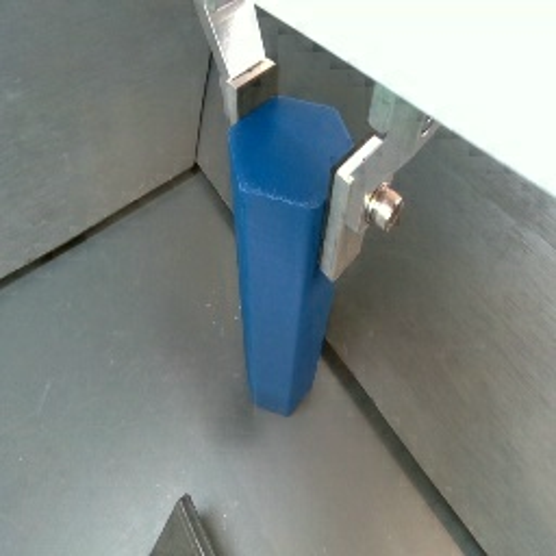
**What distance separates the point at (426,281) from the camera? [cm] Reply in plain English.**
About 21.3 centimetres.

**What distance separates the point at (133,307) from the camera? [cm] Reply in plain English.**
About 27.1 centimetres.

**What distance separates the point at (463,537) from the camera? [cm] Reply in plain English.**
About 20.0 centimetres.

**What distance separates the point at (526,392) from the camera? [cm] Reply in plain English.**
About 18.2 centimetres.

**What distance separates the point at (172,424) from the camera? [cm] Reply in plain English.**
About 22.9 centimetres.

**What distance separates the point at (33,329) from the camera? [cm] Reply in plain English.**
About 26.0 centimetres.

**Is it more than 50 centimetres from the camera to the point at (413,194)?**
no

